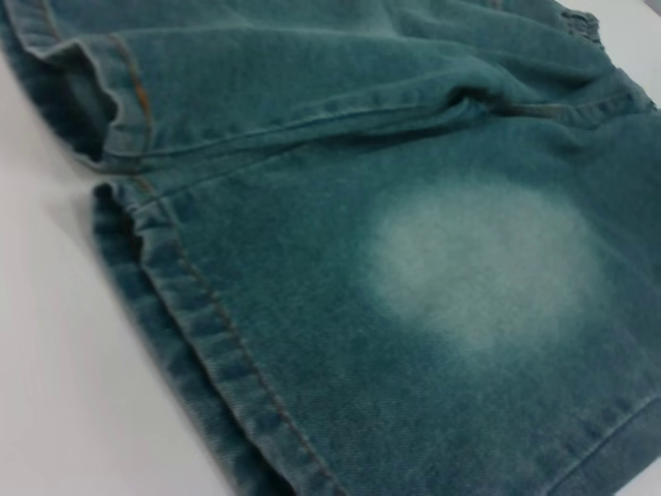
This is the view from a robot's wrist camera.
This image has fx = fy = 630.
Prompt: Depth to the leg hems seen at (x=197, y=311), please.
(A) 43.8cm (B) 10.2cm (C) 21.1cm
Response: C

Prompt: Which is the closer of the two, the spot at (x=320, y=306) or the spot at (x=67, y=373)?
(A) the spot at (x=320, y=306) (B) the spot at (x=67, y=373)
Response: B

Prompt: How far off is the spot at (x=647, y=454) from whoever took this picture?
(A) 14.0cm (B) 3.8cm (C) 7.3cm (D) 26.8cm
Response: D

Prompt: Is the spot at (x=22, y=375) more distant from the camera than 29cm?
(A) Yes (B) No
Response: B

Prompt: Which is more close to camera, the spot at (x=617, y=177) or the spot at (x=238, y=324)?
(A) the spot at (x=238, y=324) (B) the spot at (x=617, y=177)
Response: A

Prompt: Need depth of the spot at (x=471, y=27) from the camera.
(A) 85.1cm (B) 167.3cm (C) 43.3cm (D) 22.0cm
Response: C

